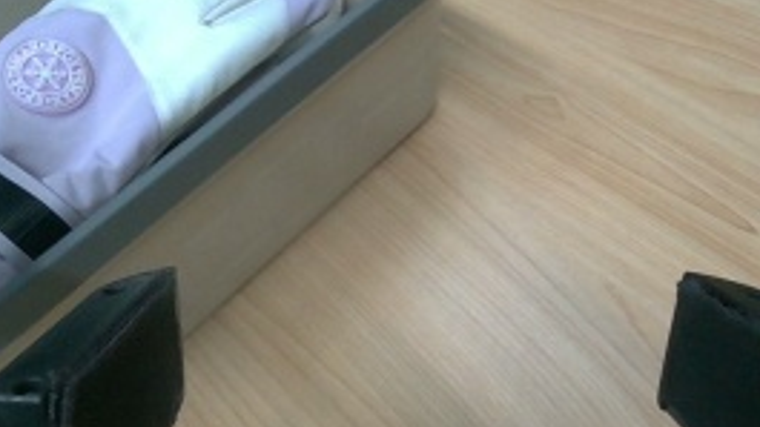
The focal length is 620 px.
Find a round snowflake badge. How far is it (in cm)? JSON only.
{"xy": [47, 70], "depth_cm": 22.6}
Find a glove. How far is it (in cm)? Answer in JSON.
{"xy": [96, 81], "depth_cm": 23.1}
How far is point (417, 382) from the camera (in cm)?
22.8
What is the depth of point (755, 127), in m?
0.264
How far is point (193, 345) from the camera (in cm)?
24.8
